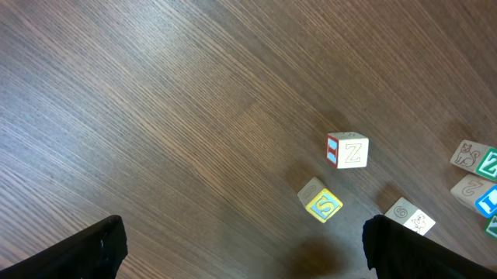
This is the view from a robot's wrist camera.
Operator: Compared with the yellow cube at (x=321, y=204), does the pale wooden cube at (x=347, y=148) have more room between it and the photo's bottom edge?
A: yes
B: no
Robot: A
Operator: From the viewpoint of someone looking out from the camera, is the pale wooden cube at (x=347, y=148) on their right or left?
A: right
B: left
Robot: A
